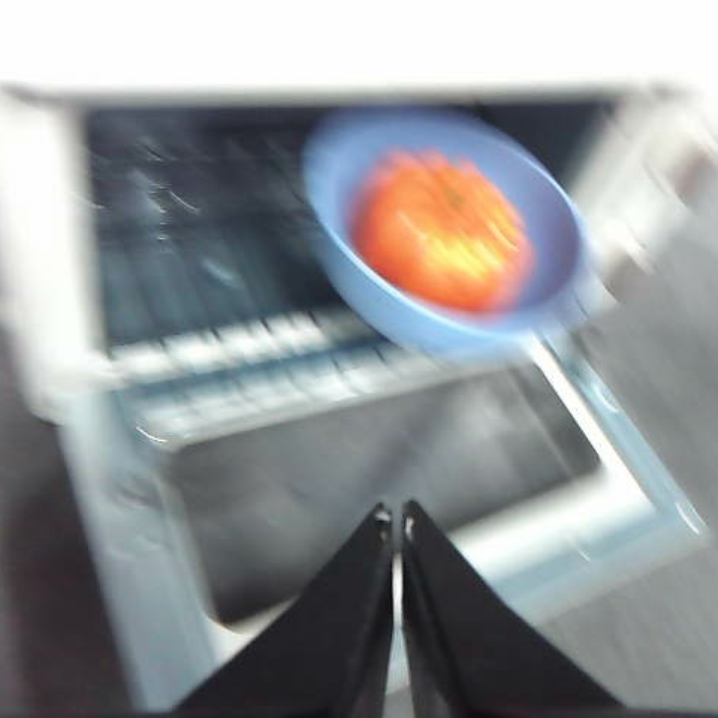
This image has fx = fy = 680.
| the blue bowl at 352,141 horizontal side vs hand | Left. |
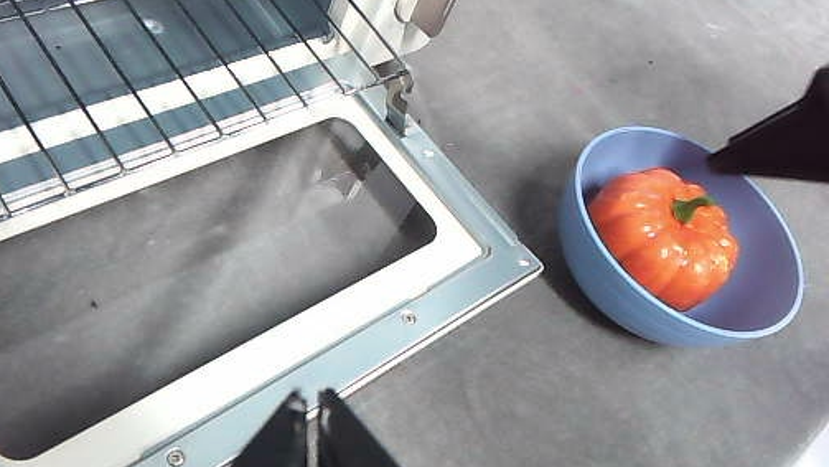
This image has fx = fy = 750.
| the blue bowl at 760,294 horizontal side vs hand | Right. |
